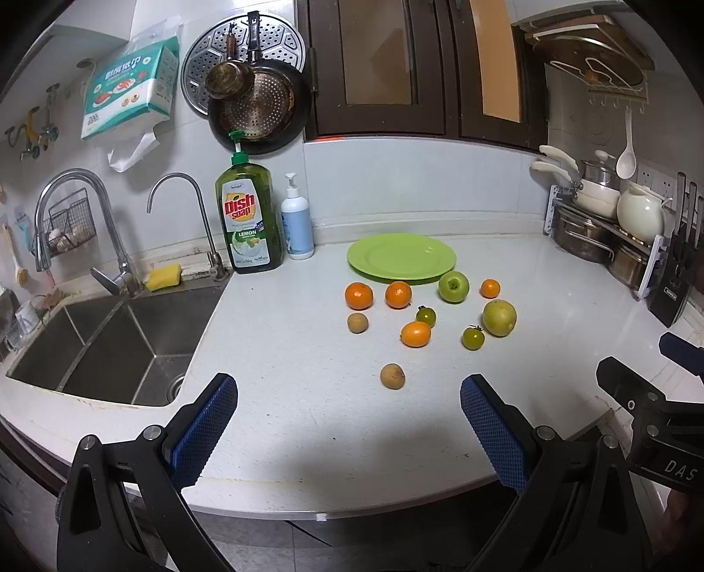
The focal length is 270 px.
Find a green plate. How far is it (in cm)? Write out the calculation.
Position in the image: (394, 257)
Edge pixels: (347, 254), (455, 258)
Span in the image = sqrt((455 - 347)^2 + (258 - 254)^2) = 108 px
True span ≈ 21.9 cm
Distance from the camera = focal length * true span / span in the image = 270 * 21.9 / 108 = 54.8 cm
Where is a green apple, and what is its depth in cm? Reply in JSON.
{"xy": [453, 284], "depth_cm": 39.4}
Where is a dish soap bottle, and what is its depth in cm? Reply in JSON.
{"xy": [243, 189], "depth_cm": 44.7}
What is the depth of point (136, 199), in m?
0.51
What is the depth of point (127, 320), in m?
0.53
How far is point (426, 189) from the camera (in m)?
0.61
